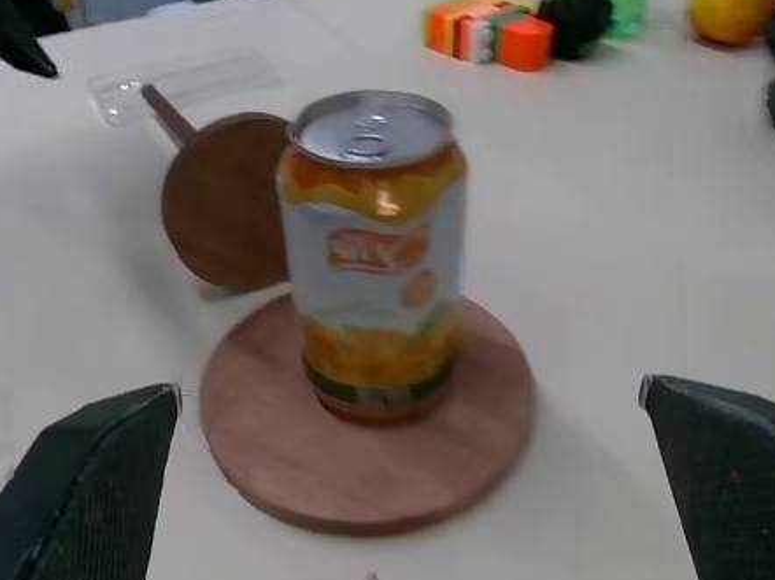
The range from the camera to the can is twenty-one centimetres.
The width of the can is six centimetres.
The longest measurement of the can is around twelve centimetres.
